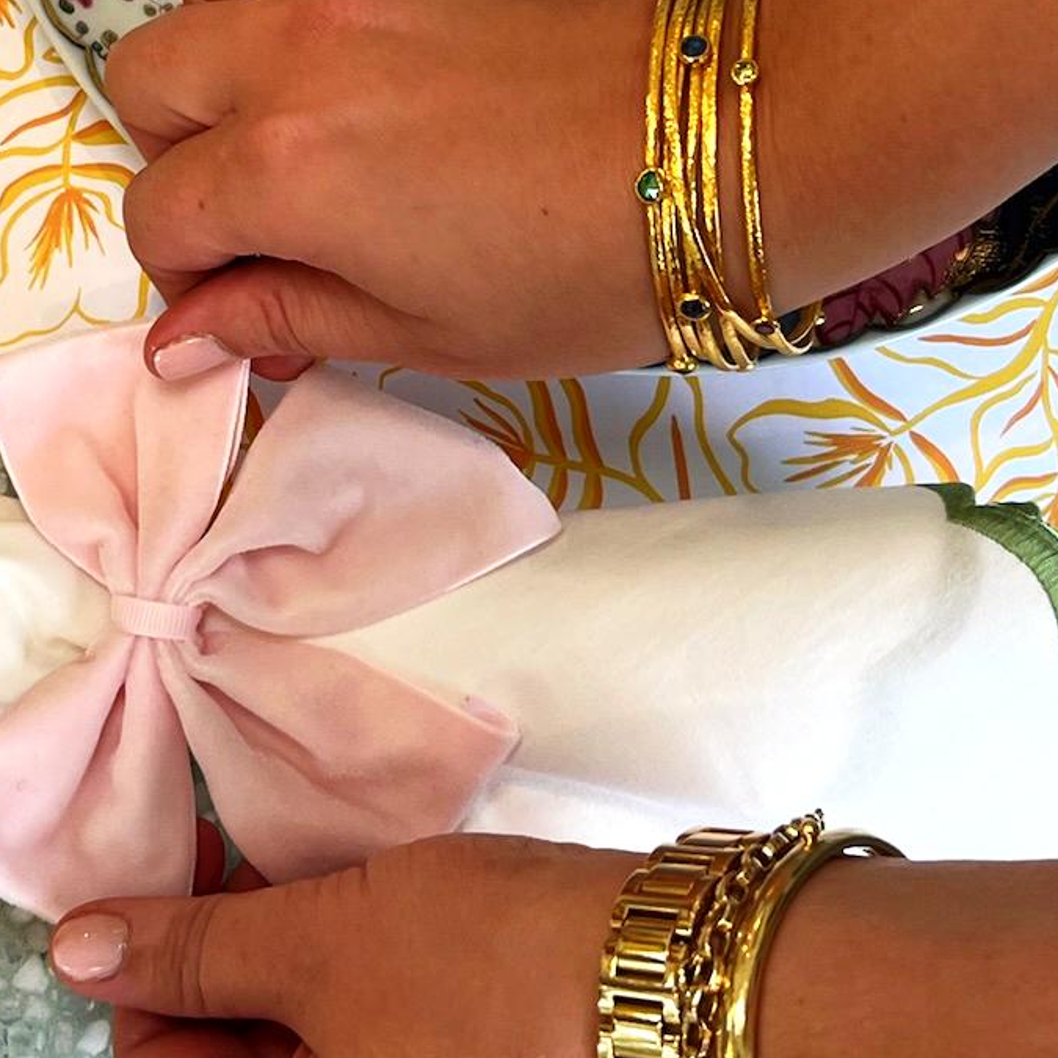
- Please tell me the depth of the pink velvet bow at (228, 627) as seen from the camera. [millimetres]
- It's 623 millimetres away.
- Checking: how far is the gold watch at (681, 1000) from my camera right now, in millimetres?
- About 544 millimetres.
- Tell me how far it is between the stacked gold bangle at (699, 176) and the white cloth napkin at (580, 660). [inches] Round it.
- 4 inches or so.
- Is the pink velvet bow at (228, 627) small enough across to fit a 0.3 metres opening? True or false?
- true
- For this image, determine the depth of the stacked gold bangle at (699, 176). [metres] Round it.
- The depth is 0.59 metres.
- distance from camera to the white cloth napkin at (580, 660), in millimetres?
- The camera is 615 millimetres from the white cloth napkin at (580, 660).
